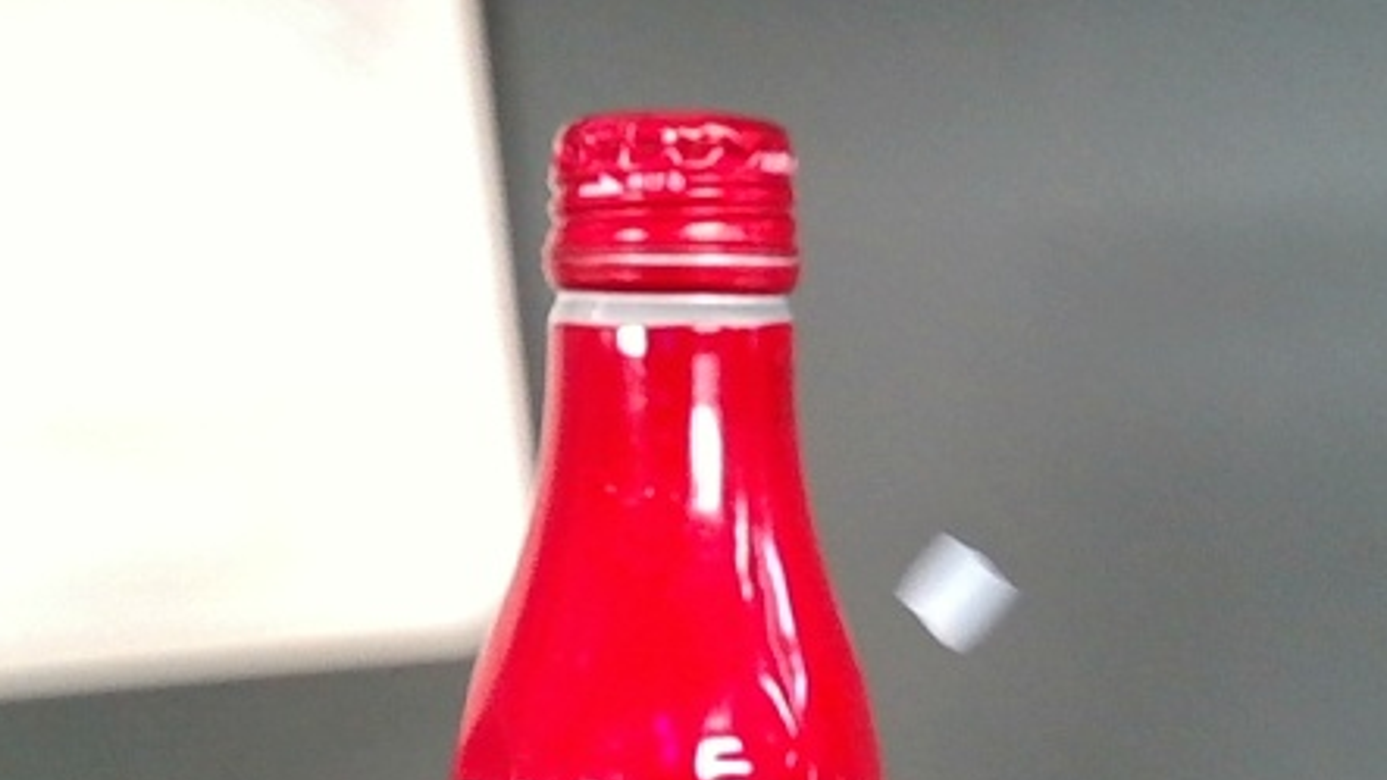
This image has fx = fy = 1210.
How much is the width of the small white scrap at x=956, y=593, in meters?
0.036 m
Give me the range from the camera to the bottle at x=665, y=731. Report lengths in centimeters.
11.9 cm
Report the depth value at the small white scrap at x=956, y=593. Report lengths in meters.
0.395 m
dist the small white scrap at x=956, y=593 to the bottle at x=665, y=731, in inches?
11.3 in
